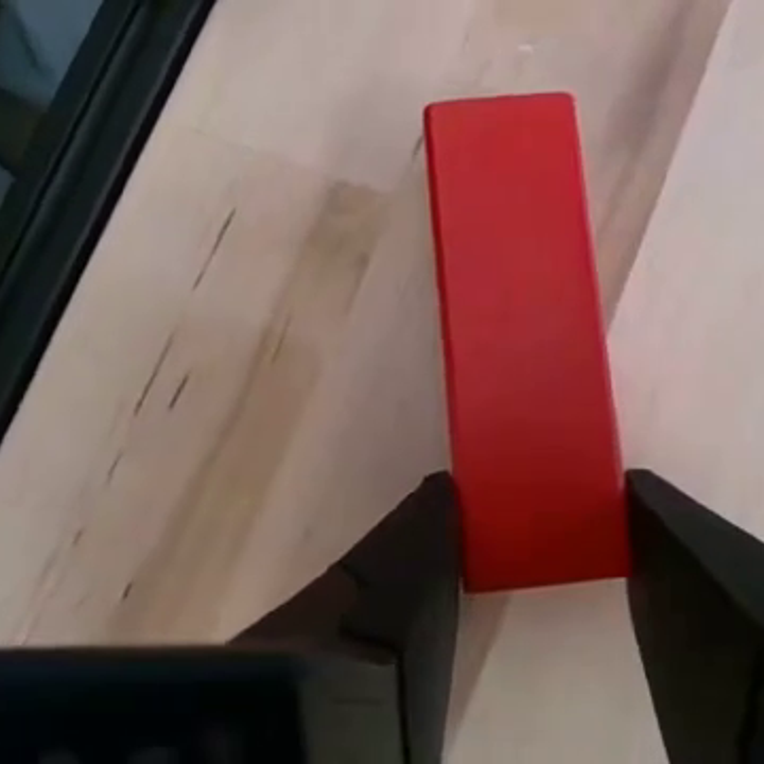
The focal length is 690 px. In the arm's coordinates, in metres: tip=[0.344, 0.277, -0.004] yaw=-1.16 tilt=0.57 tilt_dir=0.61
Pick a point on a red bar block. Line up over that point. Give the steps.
Red bar block: at (527, 359)
Spot straight below the gripper: (543, 501)
Gap right in the image ≈ -0.002 m
Gap up in the image ≈ 0.020 m
Image right, in the arm's axes = (cos(yaw), sin(yaw)) = (cos(-1.16), sin(-1.16)) = (0.399, -0.917)
Image up, in the arm's axes = (-sin(yaw), cos(yaw)) = (0.917, 0.399)
Move = gap right × image right + gap up × image up = -0.002 × (0.399, -0.917) + 0.020 × (0.917, 0.399) = (0.018, 0.010) m
Goal = tip + move = (0.344, 0.277) + (0.018, 0.010) = (0.362, 0.287) m
Distance to move = √(0.018² + 0.010²) = 0.021 m
Lined up before the move (within 0.02 m)? 0.021 ≥ 0.02, so no
